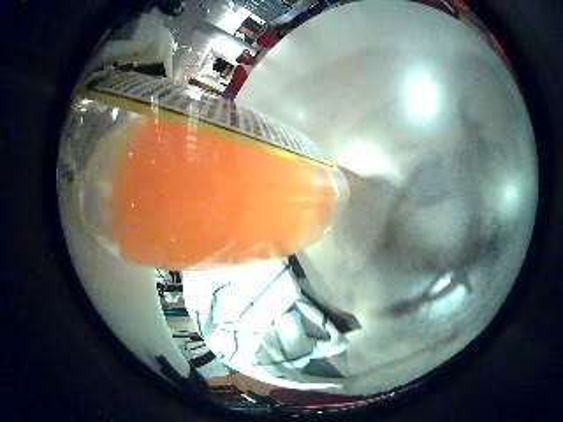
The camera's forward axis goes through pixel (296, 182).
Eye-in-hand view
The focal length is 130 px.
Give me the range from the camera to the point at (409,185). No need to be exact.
7 cm
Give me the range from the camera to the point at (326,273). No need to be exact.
10 cm
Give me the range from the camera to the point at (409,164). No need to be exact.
8 cm
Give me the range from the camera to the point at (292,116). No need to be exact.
18 cm
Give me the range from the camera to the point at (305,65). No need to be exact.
19 cm
